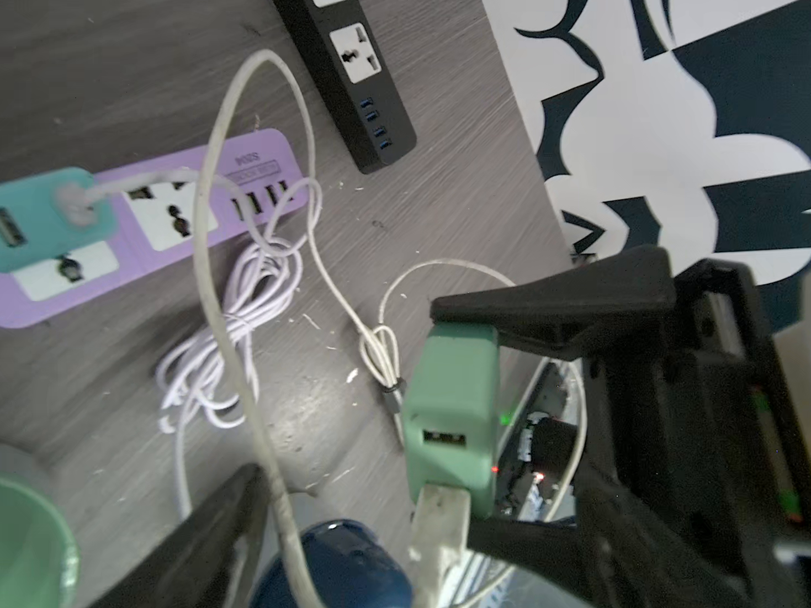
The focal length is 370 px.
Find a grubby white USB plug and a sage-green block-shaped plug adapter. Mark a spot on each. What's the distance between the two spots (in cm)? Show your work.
Grubby white USB plug: pixel (438, 517), depth ≈ 9.0 cm
Sage-green block-shaped plug adapter: pixel (445, 371), depth ≈ 9.9 cm
Offset in the image plane ≈ 3.1 cm
Depth offset = 9.9 − 9.0 = 0.9 cm
Total distance = √(offset in the image plane² + depth offset²) = √(3.1² + 0.9²) = 3.2 cm
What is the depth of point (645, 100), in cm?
45.6
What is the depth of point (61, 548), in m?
0.134
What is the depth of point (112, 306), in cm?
20.1
